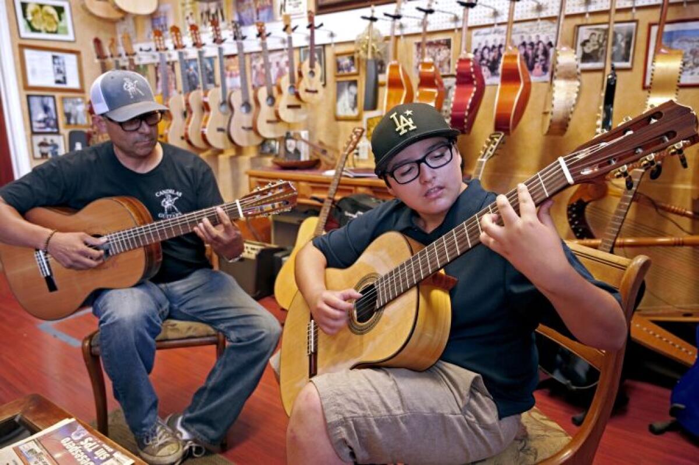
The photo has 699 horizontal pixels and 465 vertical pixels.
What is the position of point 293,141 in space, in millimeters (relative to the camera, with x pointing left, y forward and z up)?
(441, 3781, 718)

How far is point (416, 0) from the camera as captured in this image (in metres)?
3.12

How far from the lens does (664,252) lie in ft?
8.27

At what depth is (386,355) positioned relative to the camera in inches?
43.4

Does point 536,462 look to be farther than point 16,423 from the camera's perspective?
No

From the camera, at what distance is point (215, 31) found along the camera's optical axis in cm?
394

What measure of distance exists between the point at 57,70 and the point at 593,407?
5.43 m

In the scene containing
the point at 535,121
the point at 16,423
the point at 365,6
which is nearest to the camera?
the point at 16,423

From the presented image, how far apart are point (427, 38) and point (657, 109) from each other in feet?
8.51

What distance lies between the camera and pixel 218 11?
425 cm

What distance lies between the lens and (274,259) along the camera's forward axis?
326 cm

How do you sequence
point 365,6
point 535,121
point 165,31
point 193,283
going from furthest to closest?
point 165,31 > point 365,6 > point 535,121 > point 193,283

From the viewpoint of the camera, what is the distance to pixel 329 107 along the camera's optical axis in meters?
3.76

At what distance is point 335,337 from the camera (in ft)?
4.33

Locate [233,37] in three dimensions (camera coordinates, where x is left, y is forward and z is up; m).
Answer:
(0.98, 4.04, 1.65)

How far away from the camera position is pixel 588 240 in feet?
7.34

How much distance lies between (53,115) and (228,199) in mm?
1979

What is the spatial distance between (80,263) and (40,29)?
13.0 ft

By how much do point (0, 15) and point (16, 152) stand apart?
124 centimetres

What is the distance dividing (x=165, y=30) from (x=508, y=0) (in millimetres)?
3397

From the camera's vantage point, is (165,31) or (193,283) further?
(165,31)

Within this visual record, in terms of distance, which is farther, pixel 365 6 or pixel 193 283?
pixel 365 6

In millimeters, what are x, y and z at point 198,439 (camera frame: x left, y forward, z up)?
(575, 1814, -785)
